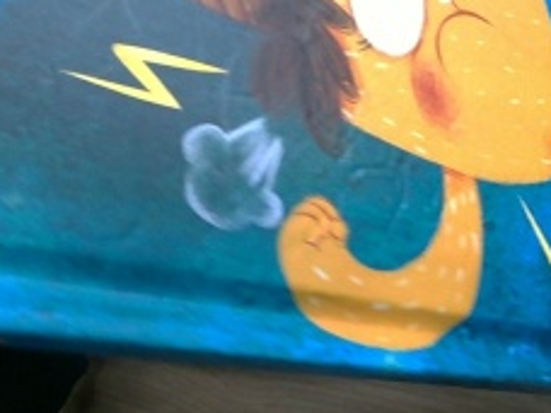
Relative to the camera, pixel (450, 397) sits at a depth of 4.3 inches.
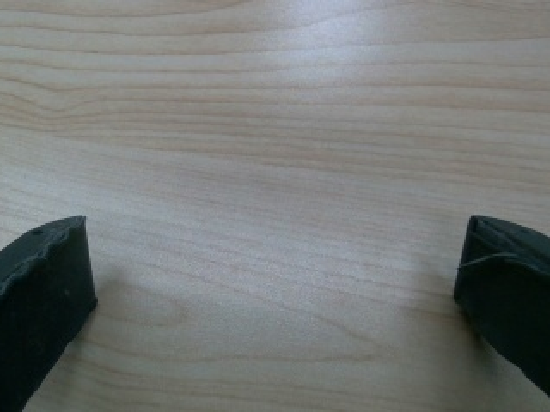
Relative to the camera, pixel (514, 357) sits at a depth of 2.9 inches.
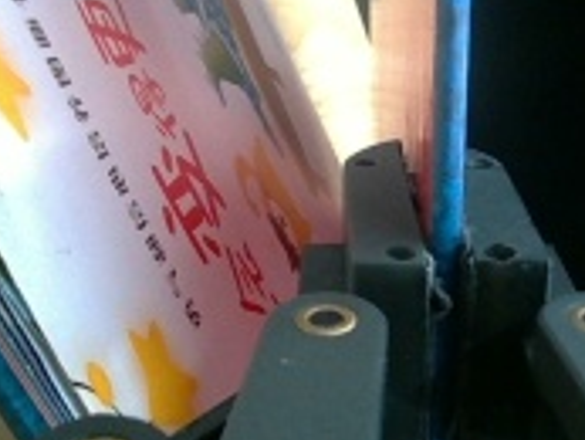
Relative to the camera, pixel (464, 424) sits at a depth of 3.6 inches.
